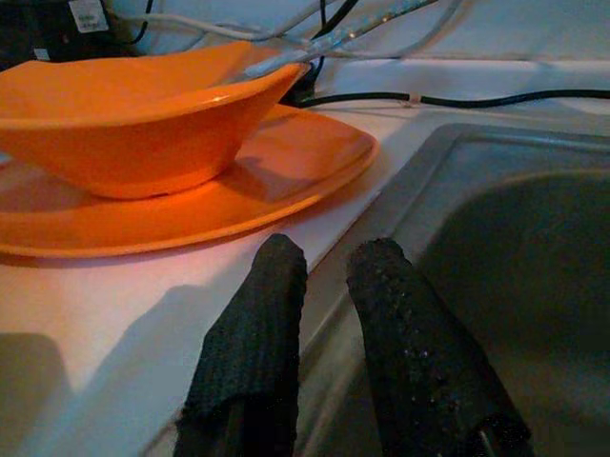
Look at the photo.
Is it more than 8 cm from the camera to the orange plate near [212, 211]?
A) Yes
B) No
A

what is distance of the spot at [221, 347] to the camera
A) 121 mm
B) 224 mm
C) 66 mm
C

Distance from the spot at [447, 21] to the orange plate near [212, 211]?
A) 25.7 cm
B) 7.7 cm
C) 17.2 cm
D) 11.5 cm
A

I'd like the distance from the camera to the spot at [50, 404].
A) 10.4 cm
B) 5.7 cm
A

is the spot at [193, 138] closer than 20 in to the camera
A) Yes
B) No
A

